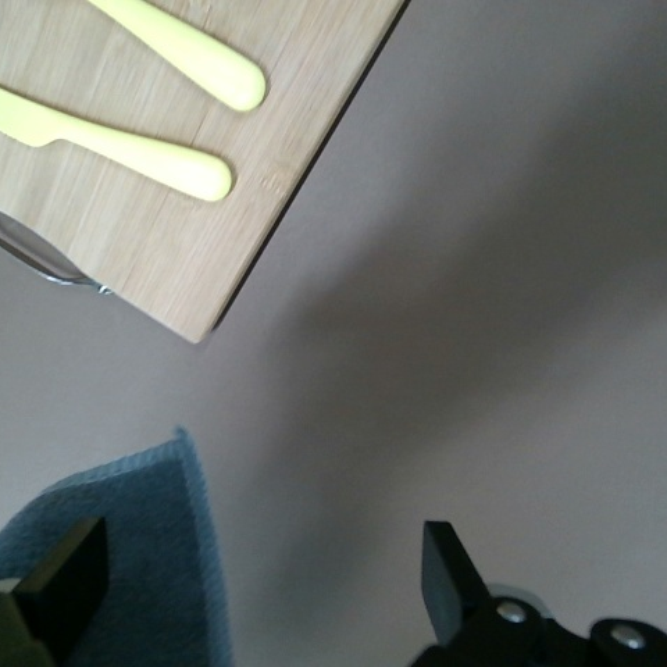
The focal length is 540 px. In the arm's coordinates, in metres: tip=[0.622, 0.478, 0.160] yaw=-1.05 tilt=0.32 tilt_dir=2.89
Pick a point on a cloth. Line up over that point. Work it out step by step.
Cloth: at (160, 617)
Going straight down, the gripper lands at: (343, 349)
Error right in the picture ≈ -0.023 m
Error up in the picture ≈ -0.008 m
Picture right, in the arm's axes = (cos(yaw), sin(yaw)) = (cos(-1.05), sin(-1.05)) = (0.498, -0.867)
Picture up, in the arm's axes = (-sin(yaw), cos(yaw)) = (0.867, 0.498)
Move = error right · picture right + error up · picture up = -0.023 · (0.498, -0.867) + (-0.008) · (0.867, 0.498) = (-0.018, 0.016) m
Target = tip + move = (0.622, 0.478) + (-0.018, 0.016) = (0.604, 0.494) m
Distance to move = √((-0.018)² + 0.016²) = 0.024 m
Lined up before moving (within 0.02 m)? 0.024 ≥ 0.02, so no
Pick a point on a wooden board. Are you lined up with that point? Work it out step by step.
Wooden board: at (170, 250)
Going straight down, the gripper lands at: (343, 349)
Error right in the picture ≈ -0.093 m
Error up in the picture ≈ 0.058 m
Picture right, in the arm's axes = (cos(yaw), sin(yaw)) = (cos(-1.05), sin(-1.05)) = (0.498, -0.867)
Picture up, in the arm's axes = (-sin(yaw), cos(yaw)) = (0.867, 0.498)
Move = error right · picture right + error up · picture up = -0.093 · (0.498, -0.867) + 0.058 · (0.867, 0.498) = (0.004, 0.110) m
Target = tip + move = (0.622, 0.478) + (0.004, 0.110) = (0.626, 0.588) m
Distance to move = √(0.004² + 0.110²) = 0.110 m
Lined up (within 0.02 m)? 0.110 ≥ 0.02, so no
